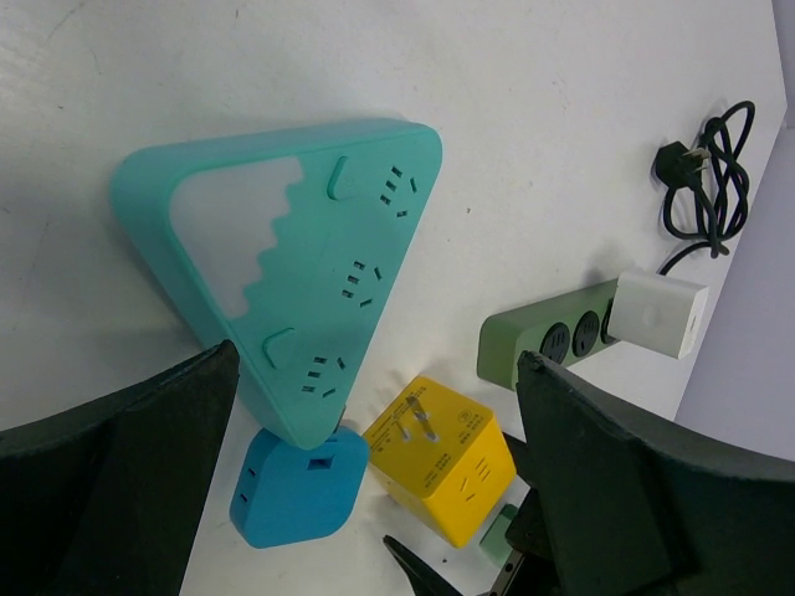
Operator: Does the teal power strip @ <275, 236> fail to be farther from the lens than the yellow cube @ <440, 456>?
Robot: Yes
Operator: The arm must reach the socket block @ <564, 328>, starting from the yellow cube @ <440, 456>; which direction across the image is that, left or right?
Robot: Right
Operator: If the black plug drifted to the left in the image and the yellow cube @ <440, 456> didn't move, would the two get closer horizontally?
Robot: Yes
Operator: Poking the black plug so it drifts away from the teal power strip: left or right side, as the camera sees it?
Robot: Left
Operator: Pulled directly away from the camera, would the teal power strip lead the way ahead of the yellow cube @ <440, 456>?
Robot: No
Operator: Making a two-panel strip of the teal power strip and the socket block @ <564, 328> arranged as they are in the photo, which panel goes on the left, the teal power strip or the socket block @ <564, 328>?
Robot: The teal power strip
